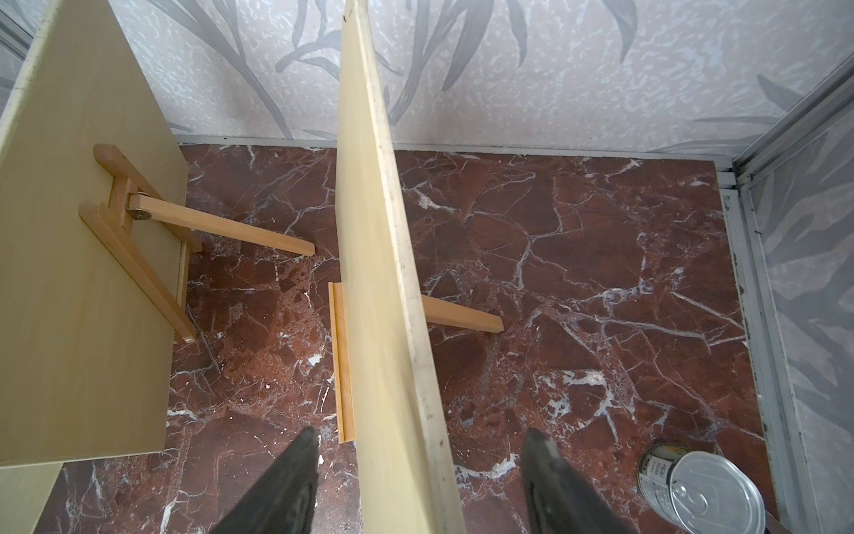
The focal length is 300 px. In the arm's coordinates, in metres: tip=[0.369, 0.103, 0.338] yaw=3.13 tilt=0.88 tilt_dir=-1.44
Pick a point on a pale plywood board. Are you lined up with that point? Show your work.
Pale plywood board: pixel (87, 336)
Where the gripper would land, going straight down: (423, 437)
Gap right in the image ~ -0.333 m
Gap up in the image ~ 0.060 m
Image right, in the arm's axes = (cos(yaw), sin(yaw)) = (cos(3.13), sin(3.13)) = (-1.000, 0.012)
Image up, in the arm's axes = (-sin(yaw), cos(yaw)) = (-0.012, -1.000)
Move = gap right * image right + gap up * image up = -0.333 * (-1.000, 0.012) + 0.060 * (-0.012, -1.000) = (0.332, -0.064) m
Goal = tip + move = (0.369, 0.103) + (0.332, -0.064) = (0.701, 0.039) m
Distance to move = sqrt(0.332**2 + (-0.064)**2) = 0.338 m
Lined up (within 0.02 m)? 0.338 >= 0.02, so no
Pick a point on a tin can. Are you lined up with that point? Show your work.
Tin can: pixel (695, 488)
Where the gripper would land, going straight down: (423, 437)
Gap right in the image ~ 0.225 m
Gap up in the image ~ -0.055 m
Image right, in the arm's axes = (cos(yaw), sin(yaw)) = (cos(3.13), sin(3.13)) = (-1.000, 0.012)
Image up, in the arm's axes = (-sin(yaw), cos(yaw)) = (-0.012, -1.000)
Move = gap right * image right + gap up * image up = 0.225 * (-1.000, 0.012) + (-0.055) * (-0.012, -1.000) = (-0.224, 0.058) m
Goal = tip + move = (0.369, 0.103) + (-0.224, 0.058) = (0.145, 0.161) m
Distance to move = sqrt((-0.224)**2 + 0.058**2) = 0.231 m
Lined up (within 0.02 m)? 0.231 >= 0.02, so no
